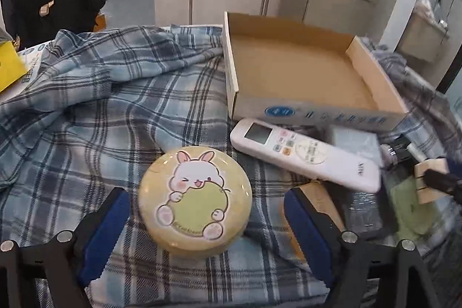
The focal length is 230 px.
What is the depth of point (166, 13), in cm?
155.0
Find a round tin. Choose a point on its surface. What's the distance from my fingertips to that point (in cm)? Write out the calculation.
Where the fingertips would meet: pixel (206, 187), depth ≈ 13.1 cm
Round tin: pixel (194, 198), depth ≈ 12.4 cm
Forward = object depth - fingertip depth = 12.4 - 13.1 = -0.7 cm
Right of the fingertips ≈ -0.7 cm
Down from the fingertips ≈ 0.5 cm
Total distance = √(forward² + right² + down²) = √((-0.7)² + (-0.7)² + 0.5²) = 1.1 cm
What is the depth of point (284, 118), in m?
0.221
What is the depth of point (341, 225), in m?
0.147
